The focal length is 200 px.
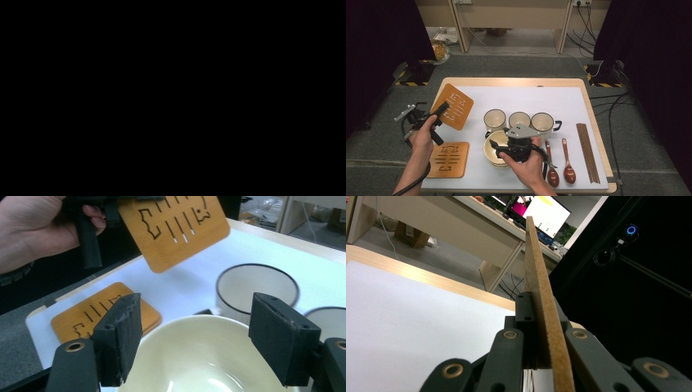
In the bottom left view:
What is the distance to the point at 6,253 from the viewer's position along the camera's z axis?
0.210 metres

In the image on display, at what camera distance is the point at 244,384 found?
7.14 inches

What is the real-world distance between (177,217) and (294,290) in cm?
18.8

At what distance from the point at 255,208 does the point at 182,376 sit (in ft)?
7.343

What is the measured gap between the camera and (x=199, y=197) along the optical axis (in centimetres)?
30.0

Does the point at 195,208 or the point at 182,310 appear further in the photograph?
the point at 182,310

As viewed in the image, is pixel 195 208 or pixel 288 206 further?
pixel 288 206

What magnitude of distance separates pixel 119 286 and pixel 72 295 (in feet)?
0.319

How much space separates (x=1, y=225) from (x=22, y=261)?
3.9 cm

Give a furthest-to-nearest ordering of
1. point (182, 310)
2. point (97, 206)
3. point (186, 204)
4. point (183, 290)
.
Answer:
point (183, 290) > point (182, 310) > point (186, 204) > point (97, 206)

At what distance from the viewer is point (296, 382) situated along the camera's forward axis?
0.071 meters

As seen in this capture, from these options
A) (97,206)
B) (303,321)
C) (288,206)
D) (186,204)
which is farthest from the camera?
(288,206)

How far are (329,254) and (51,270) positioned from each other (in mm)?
1187

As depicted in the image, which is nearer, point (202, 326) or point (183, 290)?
point (202, 326)

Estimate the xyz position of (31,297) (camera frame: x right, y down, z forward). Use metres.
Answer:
(-0.781, 0.018, 1.110)

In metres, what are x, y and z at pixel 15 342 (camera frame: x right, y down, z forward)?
(-0.922, 0.282, 1.176)

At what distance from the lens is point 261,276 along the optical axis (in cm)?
25.2

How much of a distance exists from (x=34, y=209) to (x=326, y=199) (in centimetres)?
175.3

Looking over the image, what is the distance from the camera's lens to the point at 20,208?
0.206 metres

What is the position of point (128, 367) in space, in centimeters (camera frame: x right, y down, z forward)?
(-1.8, 2.9, 7.9)

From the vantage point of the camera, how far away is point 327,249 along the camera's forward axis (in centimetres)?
45.1

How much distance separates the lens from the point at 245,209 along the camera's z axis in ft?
6.764

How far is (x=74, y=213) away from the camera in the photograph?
26.5 cm
